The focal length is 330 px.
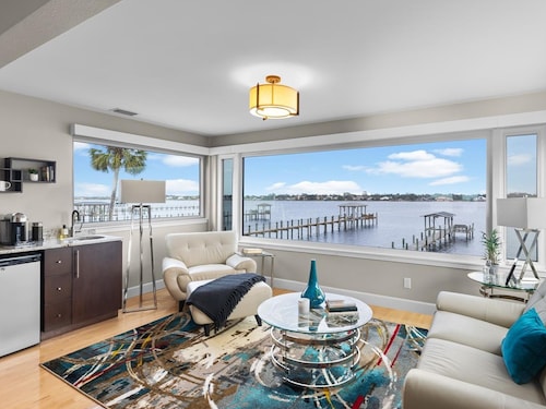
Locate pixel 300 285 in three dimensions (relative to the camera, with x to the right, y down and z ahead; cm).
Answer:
(42, 117, 477)

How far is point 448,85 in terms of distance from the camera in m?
3.02

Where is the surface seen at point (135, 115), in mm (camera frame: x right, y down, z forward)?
(-1778, -1175, 4412)

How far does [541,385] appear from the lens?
5.21 ft

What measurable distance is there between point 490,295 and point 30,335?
14.2ft

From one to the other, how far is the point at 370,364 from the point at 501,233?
6.70 ft

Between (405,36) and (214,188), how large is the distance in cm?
419

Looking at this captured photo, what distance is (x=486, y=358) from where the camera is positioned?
1861 millimetres

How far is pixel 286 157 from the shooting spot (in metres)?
5.14

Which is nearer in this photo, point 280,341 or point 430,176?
point 280,341

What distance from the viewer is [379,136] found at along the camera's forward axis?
4053mm

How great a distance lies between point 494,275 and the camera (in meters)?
2.94

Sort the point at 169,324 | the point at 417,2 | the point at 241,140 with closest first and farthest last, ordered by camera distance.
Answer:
the point at 417,2, the point at 169,324, the point at 241,140

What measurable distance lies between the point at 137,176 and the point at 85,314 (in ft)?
6.57

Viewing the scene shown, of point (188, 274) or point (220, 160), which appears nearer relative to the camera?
point (188, 274)

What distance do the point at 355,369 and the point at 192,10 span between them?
2.78 m

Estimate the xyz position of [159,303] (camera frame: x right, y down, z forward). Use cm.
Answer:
(-143, 127, 435)

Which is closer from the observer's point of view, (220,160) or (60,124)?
(60,124)

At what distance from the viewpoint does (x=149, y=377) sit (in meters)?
2.58

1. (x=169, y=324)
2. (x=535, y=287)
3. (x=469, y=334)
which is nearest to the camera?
(x=469, y=334)

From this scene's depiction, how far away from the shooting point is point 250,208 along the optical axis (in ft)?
18.3

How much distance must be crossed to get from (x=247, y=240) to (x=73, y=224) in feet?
7.85

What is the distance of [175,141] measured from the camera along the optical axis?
5.22m
